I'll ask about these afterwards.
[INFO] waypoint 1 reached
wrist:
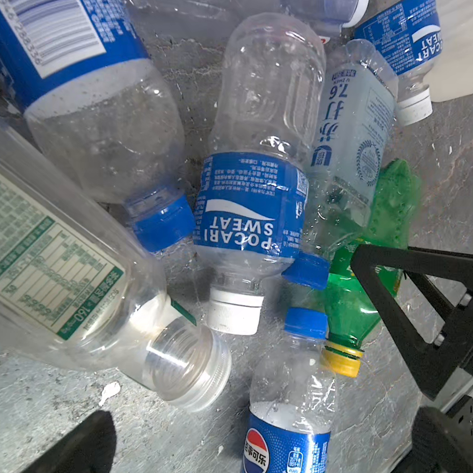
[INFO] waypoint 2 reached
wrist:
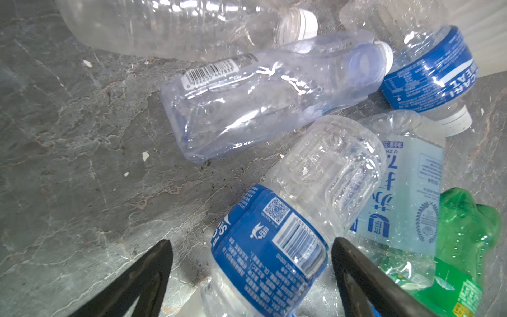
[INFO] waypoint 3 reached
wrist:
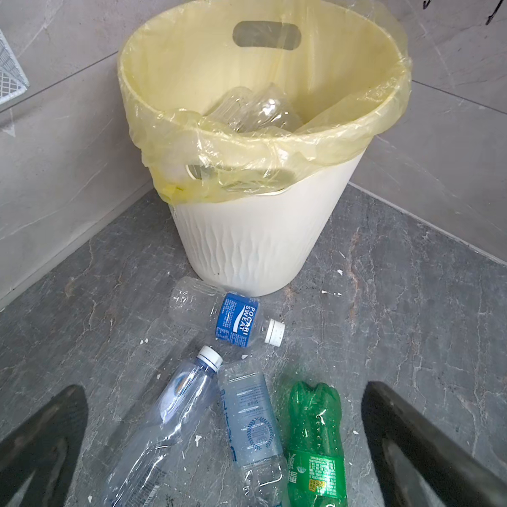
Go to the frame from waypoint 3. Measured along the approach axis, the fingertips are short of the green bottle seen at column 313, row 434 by 127 mm.
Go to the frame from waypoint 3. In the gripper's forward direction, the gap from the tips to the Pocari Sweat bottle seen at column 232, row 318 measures 230 mm.
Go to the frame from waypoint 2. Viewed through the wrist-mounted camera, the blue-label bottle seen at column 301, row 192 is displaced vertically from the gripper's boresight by 18 mm up.
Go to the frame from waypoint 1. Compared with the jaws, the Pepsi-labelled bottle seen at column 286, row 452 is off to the right.
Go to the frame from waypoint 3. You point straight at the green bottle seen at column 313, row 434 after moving 99 mm to the right and 232 mm down.
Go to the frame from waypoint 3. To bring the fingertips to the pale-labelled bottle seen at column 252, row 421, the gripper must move 32 mm to the right, 224 mm down and 136 mm forward.
